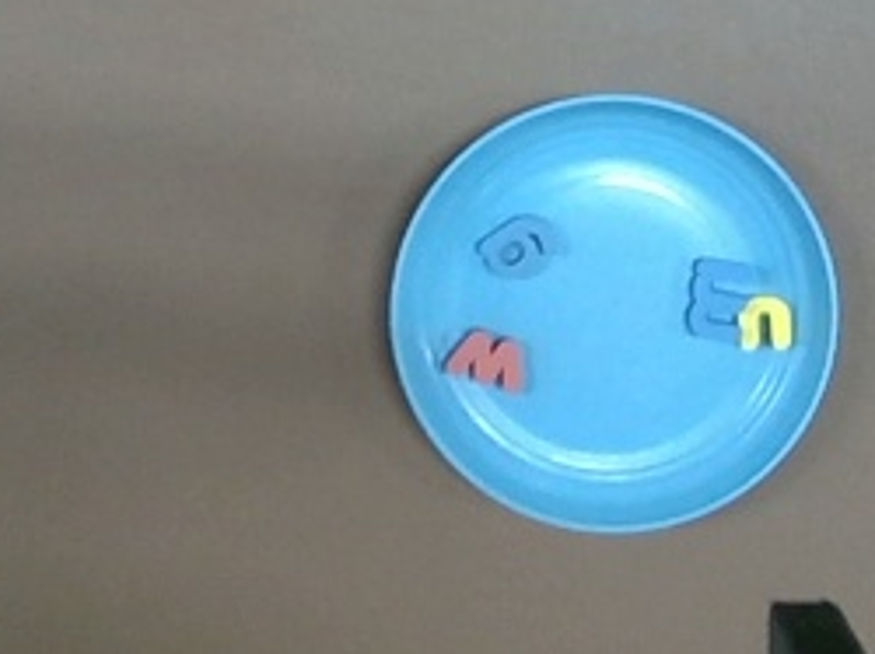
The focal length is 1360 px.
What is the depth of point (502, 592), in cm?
63.6
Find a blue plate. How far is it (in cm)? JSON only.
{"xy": [614, 274], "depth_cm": 61.7}
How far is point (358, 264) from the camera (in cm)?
62.7
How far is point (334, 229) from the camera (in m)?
0.626
